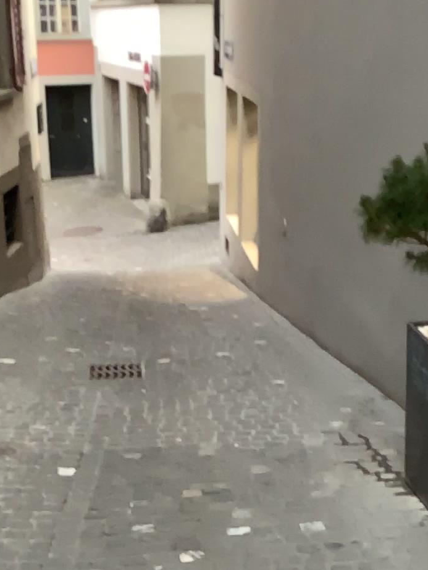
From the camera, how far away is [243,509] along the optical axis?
4098 mm

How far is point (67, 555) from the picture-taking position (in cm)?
365

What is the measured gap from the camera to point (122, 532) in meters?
3.88

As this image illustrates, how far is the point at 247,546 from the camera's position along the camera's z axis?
370 cm

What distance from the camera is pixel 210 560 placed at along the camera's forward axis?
141 inches

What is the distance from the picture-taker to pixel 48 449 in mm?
4932
